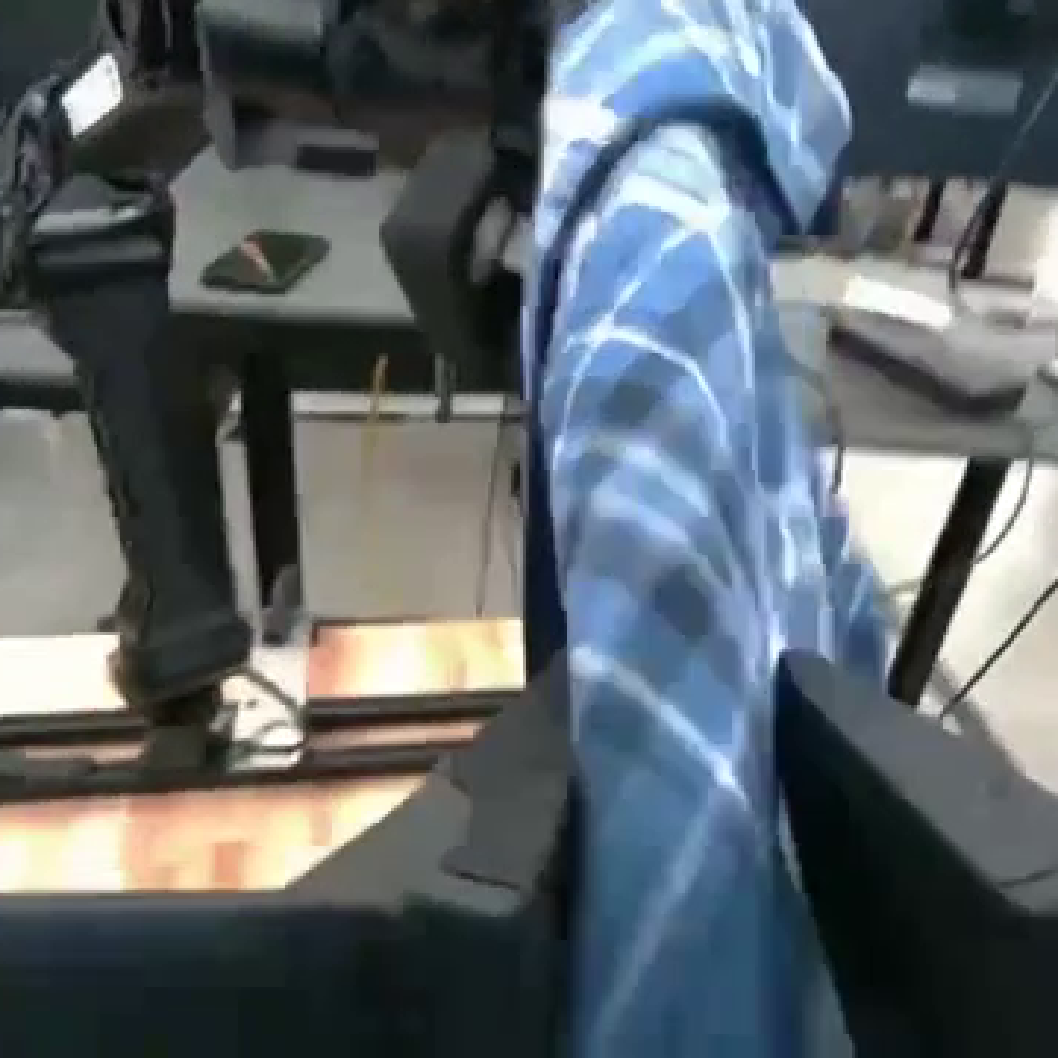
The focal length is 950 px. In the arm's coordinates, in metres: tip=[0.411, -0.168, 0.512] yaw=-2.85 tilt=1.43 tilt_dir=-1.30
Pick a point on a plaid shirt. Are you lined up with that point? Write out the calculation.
Plaid shirt: at (689, 530)
Spot straight below the gripper: (696, 688)
Error right in the image: about -0.006 m
Error up in the image: about -0.007 m (measured in the arm's xy plane; from this camera angle, the point appears above the landing spot)
Image right, in the arm's axes = (cos(yaw), sin(yaw)) = (cos(-2.85), sin(-2.85)) = (-0.958, -0.287)
Image up, in the arm's axes = (-sin(yaw), cos(yaw)) = (0.287, -0.958)
Move = error right * image right + error up * image up = -0.006 * (-0.958, -0.287) + (-0.007) * (0.287, -0.958) = (0.004, 0.008) m
New position = tip + move = (0.411, -0.168) + (0.004, 0.008) = (0.415, -0.160) m
Distance to move = sqrt(0.004^2 + 0.008^2) = 0.009 m
Lined up (within 0.02 m)? 0.009 < 0.02, so yes
